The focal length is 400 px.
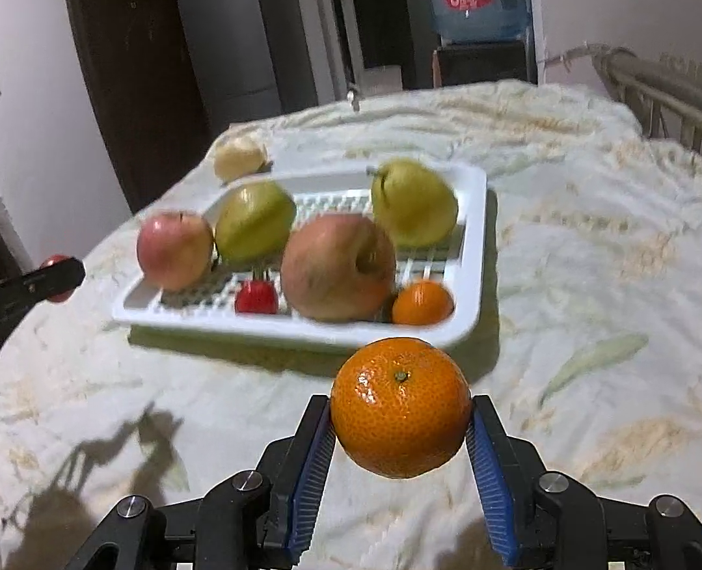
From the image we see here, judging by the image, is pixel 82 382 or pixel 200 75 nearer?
pixel 82 382

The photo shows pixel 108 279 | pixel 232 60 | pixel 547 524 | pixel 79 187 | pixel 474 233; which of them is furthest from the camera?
pixel 232 60

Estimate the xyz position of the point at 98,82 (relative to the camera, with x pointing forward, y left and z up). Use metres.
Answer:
(1.387, 1.179, 0.925)

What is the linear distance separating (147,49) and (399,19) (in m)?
1.630

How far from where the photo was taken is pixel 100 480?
210 millimetres

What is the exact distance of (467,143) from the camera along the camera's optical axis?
527mm

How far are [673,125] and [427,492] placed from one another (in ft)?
1.920

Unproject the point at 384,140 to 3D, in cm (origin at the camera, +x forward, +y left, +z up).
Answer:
(57.9, -4.8, 21.9)

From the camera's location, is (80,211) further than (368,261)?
Yes

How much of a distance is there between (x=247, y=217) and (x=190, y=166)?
200.1 centimetres

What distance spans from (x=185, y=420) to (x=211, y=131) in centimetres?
229.1

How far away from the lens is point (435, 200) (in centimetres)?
29.4

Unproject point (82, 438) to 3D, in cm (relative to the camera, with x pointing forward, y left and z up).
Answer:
(24.2, 21.3, -11.4)

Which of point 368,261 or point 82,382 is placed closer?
point 368,261

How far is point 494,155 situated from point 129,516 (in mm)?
529

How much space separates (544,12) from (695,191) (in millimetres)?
570

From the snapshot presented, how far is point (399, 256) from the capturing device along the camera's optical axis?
0.325 meters

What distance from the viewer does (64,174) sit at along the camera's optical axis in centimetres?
133.0

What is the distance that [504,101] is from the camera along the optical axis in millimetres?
563

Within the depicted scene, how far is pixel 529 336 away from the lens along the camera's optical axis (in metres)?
0.238

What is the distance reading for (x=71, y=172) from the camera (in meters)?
1.360

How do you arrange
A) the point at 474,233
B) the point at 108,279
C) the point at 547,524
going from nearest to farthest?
the point at 547,524
the point at 474,233
the point at 108,279

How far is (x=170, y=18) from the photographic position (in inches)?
65.89
